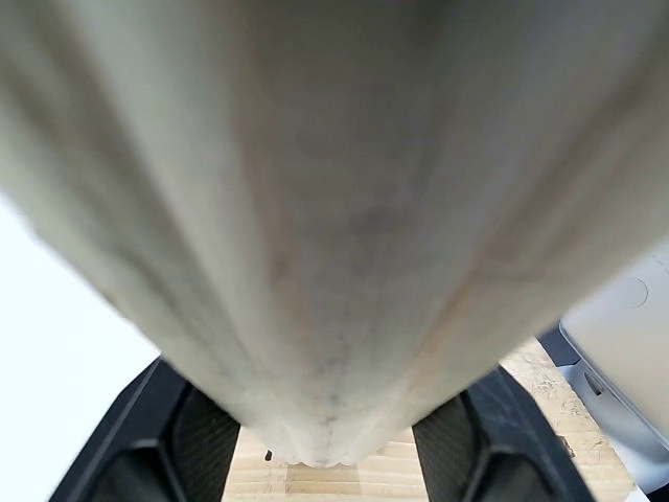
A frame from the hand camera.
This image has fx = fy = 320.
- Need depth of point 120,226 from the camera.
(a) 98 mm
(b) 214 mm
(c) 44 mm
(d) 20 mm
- c
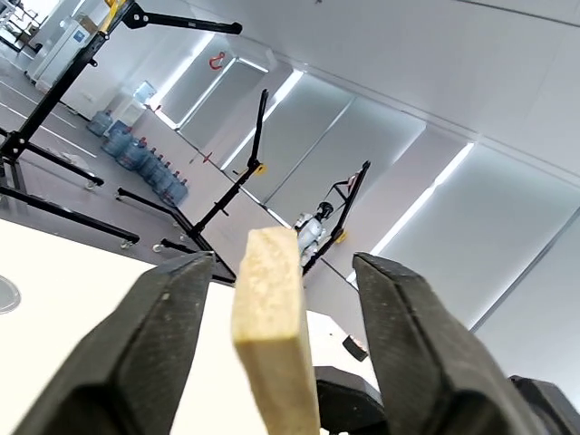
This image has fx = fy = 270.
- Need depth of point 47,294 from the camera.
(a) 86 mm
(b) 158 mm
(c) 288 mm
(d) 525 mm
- c
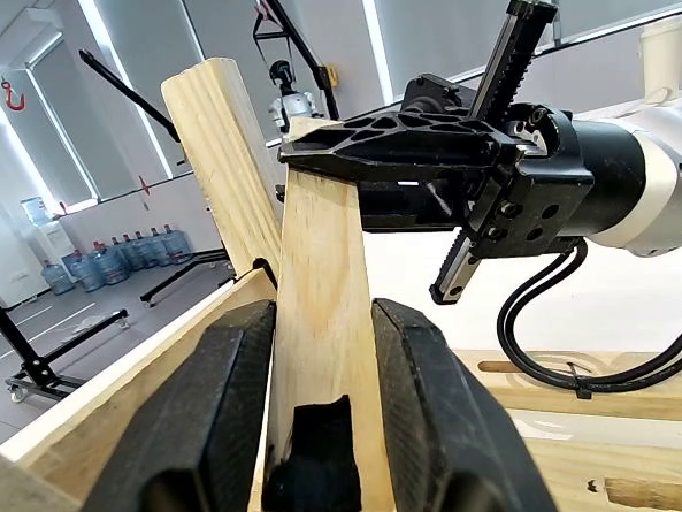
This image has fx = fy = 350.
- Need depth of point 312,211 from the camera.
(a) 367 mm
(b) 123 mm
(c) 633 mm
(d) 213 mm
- b
